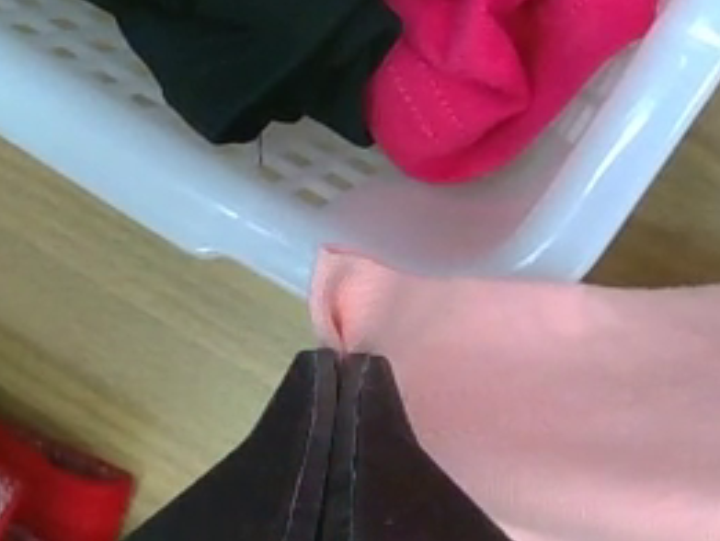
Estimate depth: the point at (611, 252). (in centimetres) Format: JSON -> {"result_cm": 29.3}
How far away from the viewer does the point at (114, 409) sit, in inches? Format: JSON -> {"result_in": 13.3}
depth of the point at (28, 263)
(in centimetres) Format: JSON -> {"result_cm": 33.9}
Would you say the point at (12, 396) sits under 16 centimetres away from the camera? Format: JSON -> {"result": false}
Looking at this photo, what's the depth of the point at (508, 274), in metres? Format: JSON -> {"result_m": 0.194}
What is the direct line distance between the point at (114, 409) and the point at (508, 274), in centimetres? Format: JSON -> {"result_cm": 18.1}
